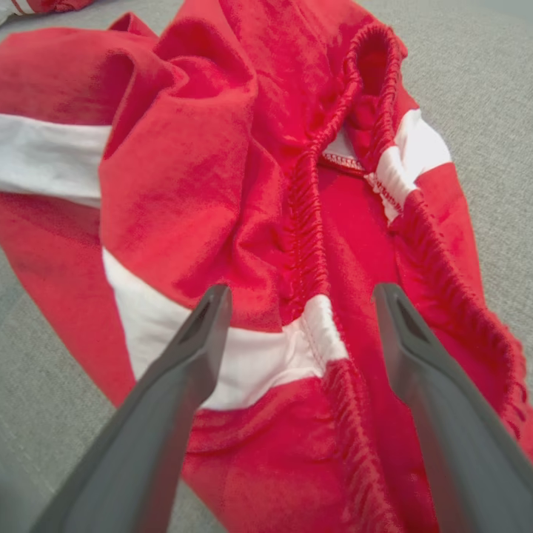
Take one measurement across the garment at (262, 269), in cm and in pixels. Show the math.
Physical span ≈ 17.1 cm
Edges: (63, 343), (463, 195)
Span in pixels = √((463 − 63)² + (343 − 195)²) = 427 px
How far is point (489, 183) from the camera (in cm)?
16.5
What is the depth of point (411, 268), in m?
0.139
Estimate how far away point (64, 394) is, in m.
0.144
